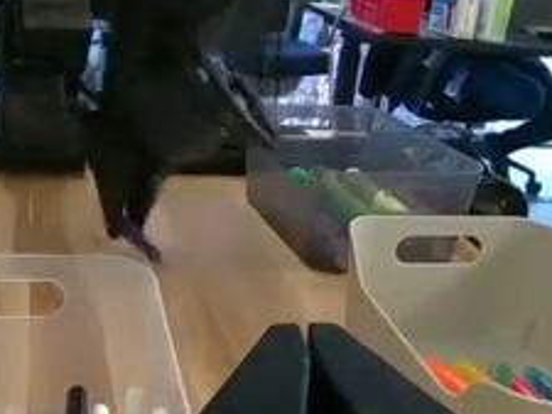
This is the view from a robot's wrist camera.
The nearer to the camera, of the surface at (x=396, y=96) and the surface at (x=94, y=226), is the surface at (x=94, y=226).
The nearer to the camera, of the surface at (x=413, y=15) and the surface at (x=244, y=47), is the surface at (x=244, y=47).
The nearer to the camera, of the surface at (x=199, y=18) and the surface at (x=413, y=3), is the surface at (x=199, y=18).
Along the camera's viewing axis, the surface at (x=342, y=121) is 77 centimetres out.
The distance from the surface at (x=244, y=47) to the surface at (x=94, y=226) is 21 centimetres.
The direct distance between the surface at (x=342, y=121) and the surface at (x=396, y=96) works out to 209 centimetres.
